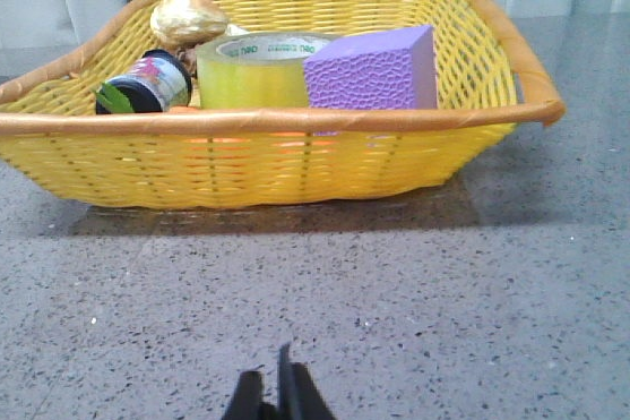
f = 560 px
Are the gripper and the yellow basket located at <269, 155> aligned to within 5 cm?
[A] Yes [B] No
A
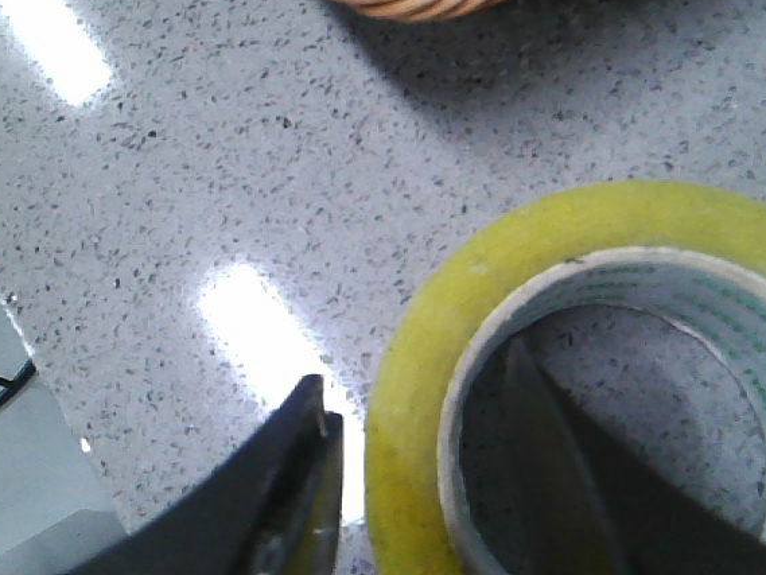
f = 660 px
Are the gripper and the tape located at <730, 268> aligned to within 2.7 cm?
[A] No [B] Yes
A
